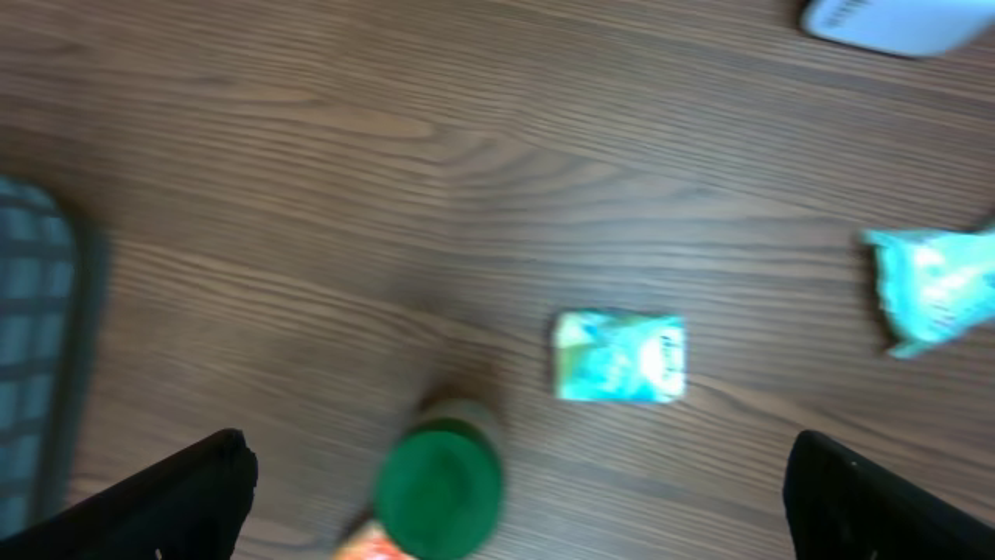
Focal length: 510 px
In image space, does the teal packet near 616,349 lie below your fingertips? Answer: no
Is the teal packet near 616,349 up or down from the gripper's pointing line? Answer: down
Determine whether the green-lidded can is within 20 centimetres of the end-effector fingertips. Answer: yes
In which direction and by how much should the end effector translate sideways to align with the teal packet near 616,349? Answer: right by 6.9 centimetres
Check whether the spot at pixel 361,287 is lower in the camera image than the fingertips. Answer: no
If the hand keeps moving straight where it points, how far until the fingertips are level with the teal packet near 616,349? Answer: 17.8 centimetres
